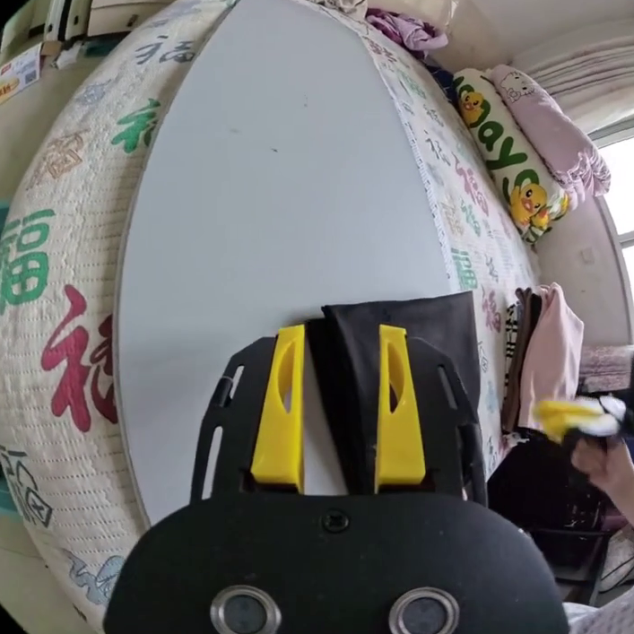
> What distance separates the surface at (560,240) from the grey board at (267,180), in cm?
172.3
> Tell me if the grey board at (267,180) is nearer to the camera than 10 cm.
No
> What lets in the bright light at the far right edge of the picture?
A window
> Estimate how far from the lens the surface at (484,299) is. Report lengths in cm.
49.0
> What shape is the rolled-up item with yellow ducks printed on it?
It is roughly cylindrical, like a long roll.
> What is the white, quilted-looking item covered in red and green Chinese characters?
A bed cover
> i need the depth for the surface at (169,455)
Report lengths in cm.
14.9
